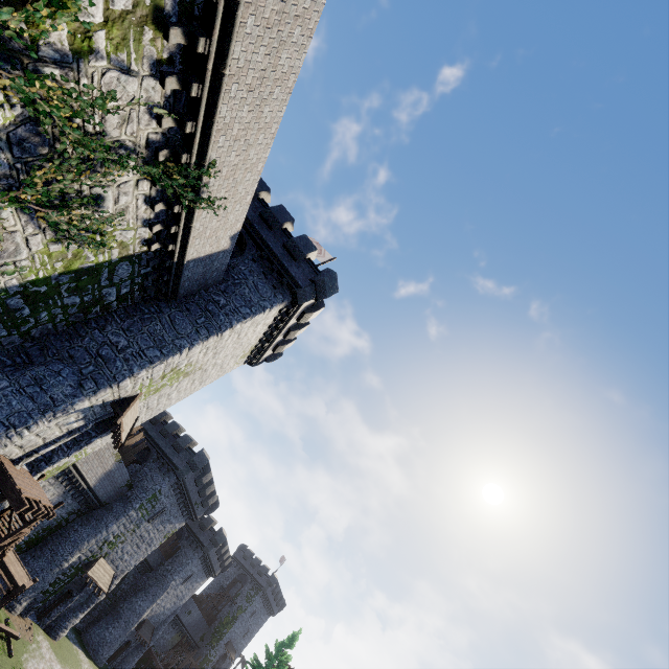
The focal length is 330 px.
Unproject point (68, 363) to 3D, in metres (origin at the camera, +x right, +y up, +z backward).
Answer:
(-10.30, -1.11, -12.95)

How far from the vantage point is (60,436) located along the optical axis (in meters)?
14.2

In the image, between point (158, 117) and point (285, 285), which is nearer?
point (158, 117)

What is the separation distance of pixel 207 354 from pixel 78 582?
30258 mm

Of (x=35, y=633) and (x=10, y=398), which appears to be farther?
(x=35, y=633)

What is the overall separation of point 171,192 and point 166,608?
5771cm

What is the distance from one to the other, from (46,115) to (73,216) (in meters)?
3.00

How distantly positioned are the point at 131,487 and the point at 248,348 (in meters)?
21.5

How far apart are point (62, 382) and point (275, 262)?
11.6 metres

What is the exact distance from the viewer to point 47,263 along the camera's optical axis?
1023 centimetres

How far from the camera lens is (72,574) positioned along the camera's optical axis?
2931 cm

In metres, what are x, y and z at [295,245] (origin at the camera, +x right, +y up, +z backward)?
(-2.41, 5.49, -20.55)

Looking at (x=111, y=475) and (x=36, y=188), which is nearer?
(x=36, y=188)

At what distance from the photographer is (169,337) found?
50.1 feet

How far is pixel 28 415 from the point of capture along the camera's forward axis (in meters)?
11.6

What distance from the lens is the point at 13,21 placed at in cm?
548

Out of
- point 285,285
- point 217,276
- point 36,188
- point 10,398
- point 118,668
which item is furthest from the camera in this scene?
point 118,668

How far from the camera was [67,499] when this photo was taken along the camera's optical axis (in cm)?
2647

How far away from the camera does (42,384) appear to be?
12.0 meters

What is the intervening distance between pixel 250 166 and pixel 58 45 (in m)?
5.90

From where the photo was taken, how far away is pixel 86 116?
7137 mm

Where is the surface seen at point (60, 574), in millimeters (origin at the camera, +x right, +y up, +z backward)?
(-23135, -20227, -28203)

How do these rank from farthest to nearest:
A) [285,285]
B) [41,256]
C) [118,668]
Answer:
[118,668]
[285,285]
[41,256]
